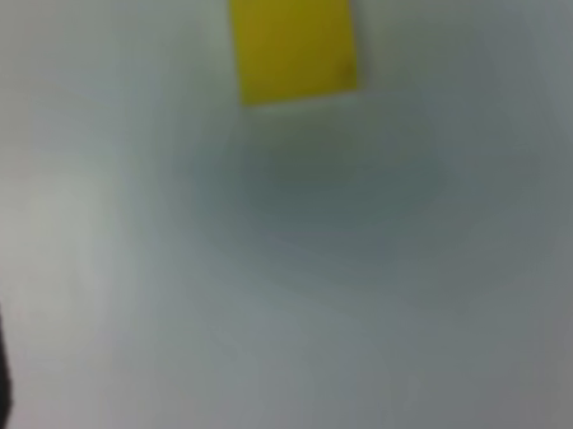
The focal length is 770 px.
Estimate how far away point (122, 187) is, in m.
0.293
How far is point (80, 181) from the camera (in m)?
0.292
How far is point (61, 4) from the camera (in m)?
0.295
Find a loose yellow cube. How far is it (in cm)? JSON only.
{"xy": [292, 37], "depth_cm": 26.4}
